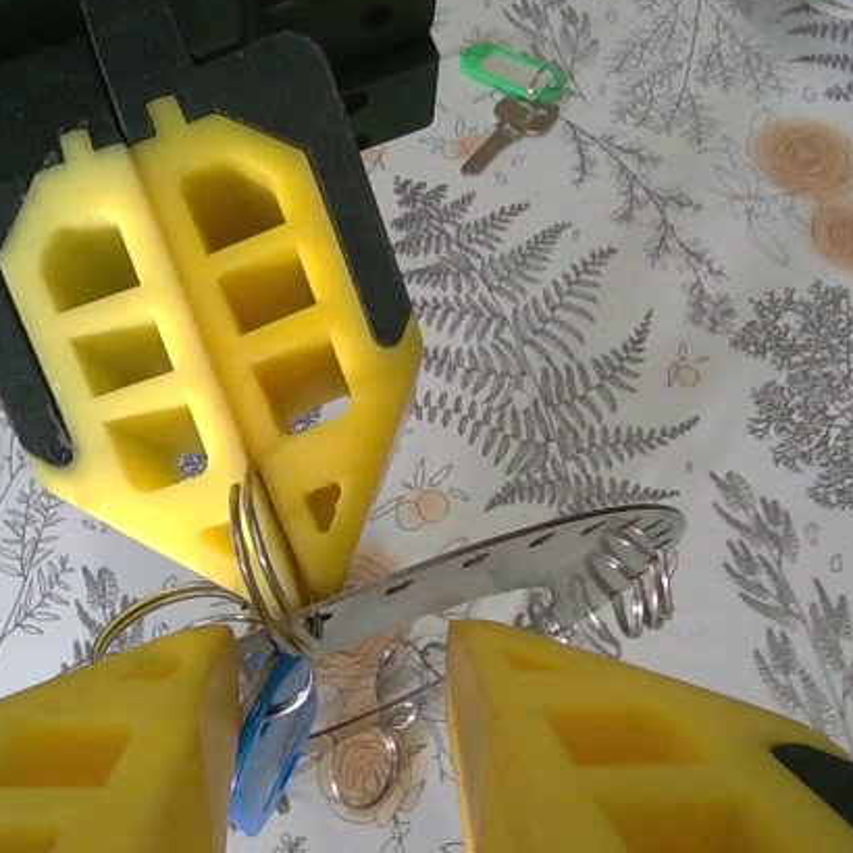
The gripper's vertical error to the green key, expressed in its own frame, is 3 centimetres up.
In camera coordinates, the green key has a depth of 35 centimetres.
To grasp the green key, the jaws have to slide right.
